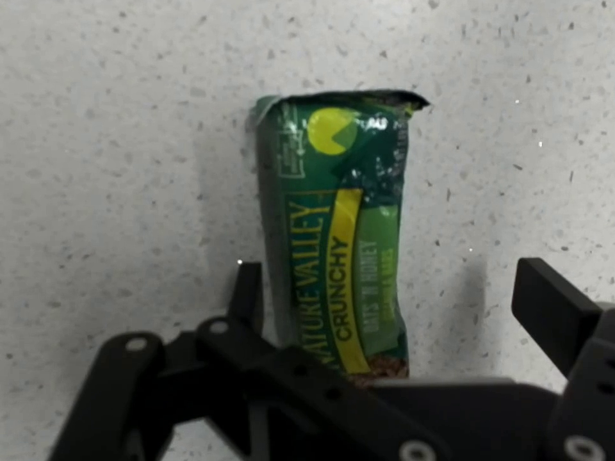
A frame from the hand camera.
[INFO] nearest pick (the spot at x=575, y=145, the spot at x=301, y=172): the spot at x=301, y=172
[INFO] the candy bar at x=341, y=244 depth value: 14.3 cm
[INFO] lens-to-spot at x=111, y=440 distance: 7.8 cm
